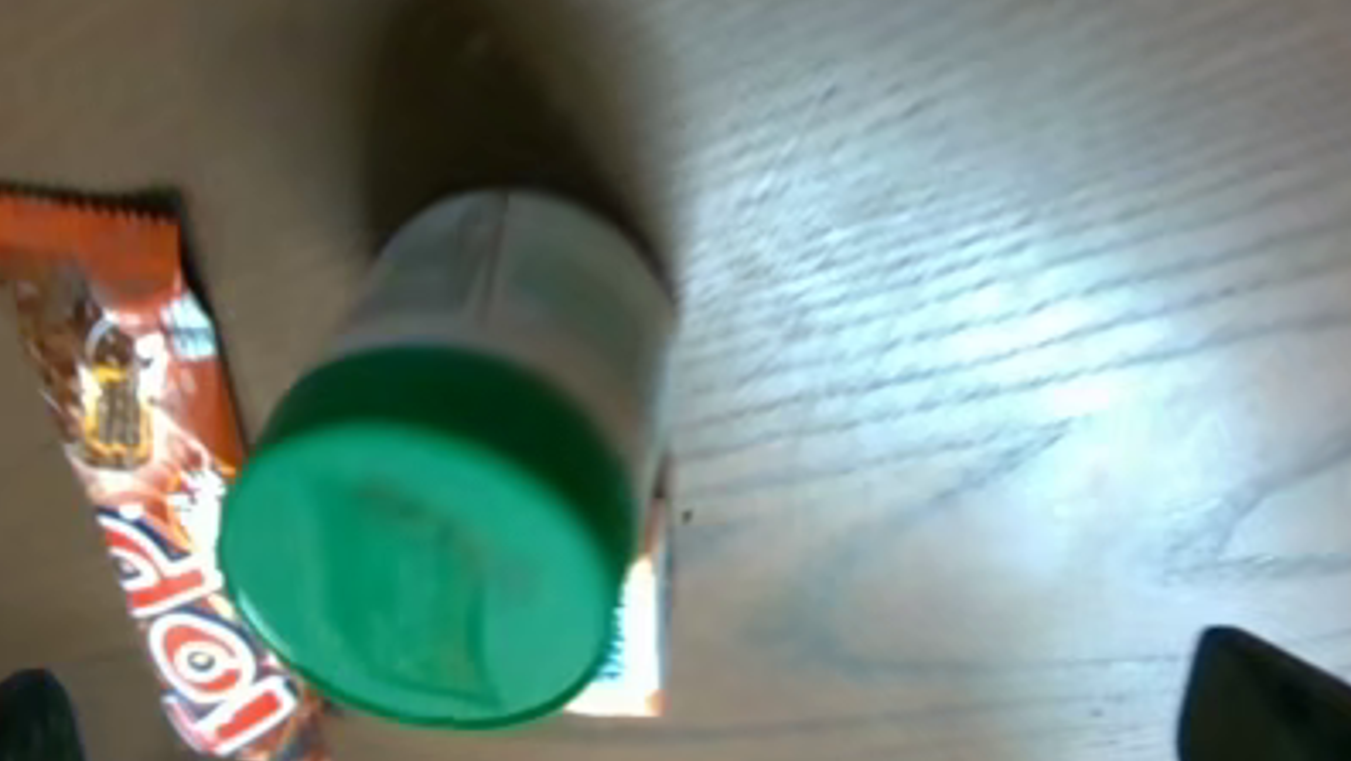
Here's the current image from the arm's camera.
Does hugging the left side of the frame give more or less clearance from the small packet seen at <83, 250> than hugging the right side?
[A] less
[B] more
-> [A] less
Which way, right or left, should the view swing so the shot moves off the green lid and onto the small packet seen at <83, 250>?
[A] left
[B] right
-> [A] left
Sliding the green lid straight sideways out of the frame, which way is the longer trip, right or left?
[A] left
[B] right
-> [B] right
